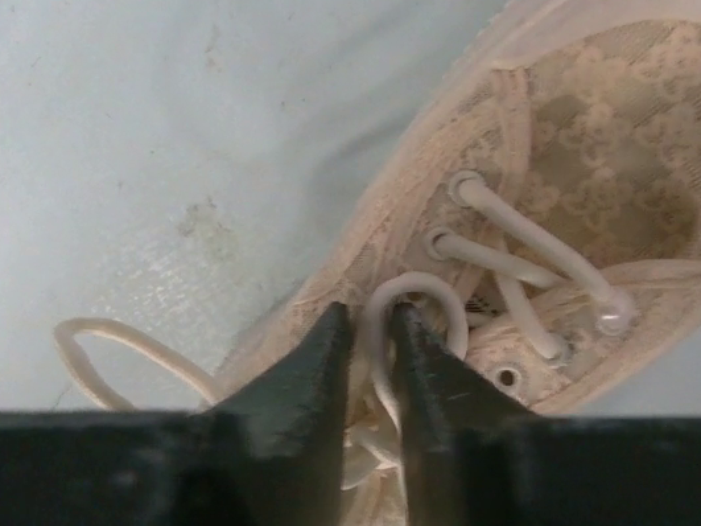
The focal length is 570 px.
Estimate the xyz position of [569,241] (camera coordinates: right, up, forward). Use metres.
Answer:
(0.055, 0.006, 0.141)

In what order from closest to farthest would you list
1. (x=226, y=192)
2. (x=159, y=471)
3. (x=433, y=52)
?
1. (x=159, y=471)
2. (x=433, y=52)
3. (x=226, y=192)

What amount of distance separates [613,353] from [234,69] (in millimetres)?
150

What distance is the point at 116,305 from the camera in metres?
0.248

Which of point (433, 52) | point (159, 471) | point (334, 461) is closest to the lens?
point (159, 471)

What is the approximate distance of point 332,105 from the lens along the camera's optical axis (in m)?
0.191

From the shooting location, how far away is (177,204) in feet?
0.728

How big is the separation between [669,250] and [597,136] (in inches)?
1.29

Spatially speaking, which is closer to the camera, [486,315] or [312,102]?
[486,315]

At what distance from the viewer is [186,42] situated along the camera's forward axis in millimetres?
198

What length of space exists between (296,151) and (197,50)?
0.049 meters

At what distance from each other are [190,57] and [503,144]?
0.123 meters

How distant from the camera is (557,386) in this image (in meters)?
0.144

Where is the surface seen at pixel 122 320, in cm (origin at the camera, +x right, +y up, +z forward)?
(-9.9, -2.5, 25.0)

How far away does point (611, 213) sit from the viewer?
13.7cm

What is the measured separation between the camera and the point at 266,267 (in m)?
0.220

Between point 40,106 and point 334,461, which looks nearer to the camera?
point 334,461

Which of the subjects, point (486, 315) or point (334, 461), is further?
point (486, 315)

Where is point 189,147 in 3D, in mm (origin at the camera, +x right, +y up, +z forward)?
(-60, 43, 212)

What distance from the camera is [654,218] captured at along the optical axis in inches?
5.25

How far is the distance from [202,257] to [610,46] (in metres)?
0.163

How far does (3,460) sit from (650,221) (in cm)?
13.8

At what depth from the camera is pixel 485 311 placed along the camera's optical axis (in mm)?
147
